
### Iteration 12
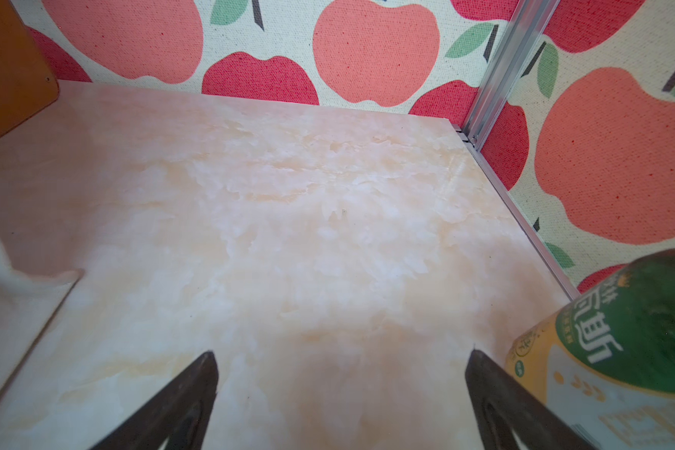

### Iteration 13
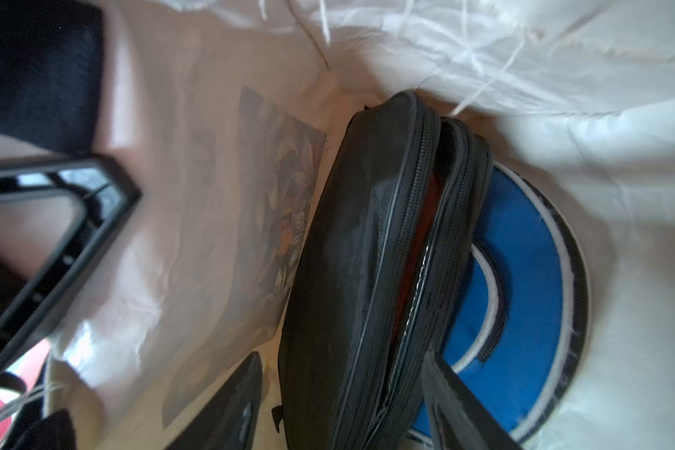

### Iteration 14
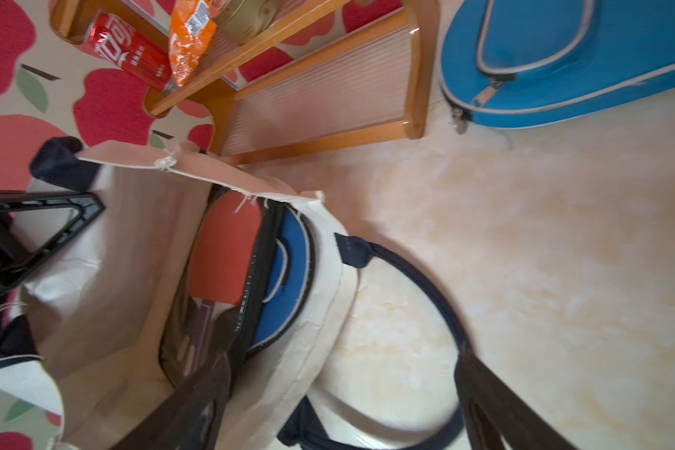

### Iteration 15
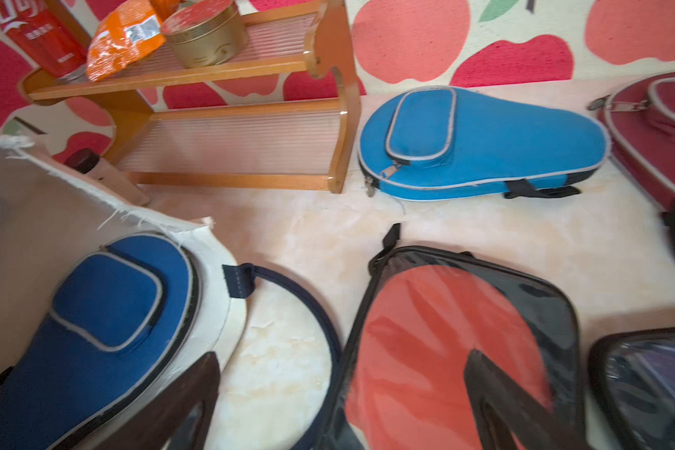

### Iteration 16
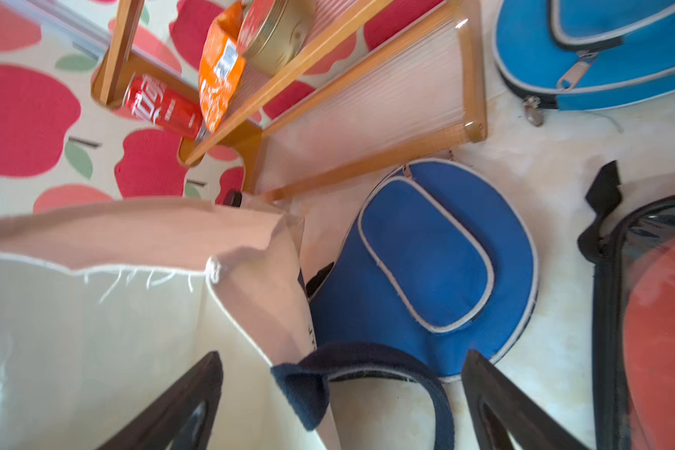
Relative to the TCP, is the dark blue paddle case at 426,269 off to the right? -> Yes.
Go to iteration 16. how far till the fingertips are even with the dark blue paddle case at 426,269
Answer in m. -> 0.126
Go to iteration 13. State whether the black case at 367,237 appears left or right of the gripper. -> right
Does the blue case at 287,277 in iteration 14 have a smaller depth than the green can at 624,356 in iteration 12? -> No.
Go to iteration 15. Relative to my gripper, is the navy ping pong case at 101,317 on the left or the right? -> left
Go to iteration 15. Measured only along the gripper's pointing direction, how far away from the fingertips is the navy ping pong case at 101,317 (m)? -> 0.154
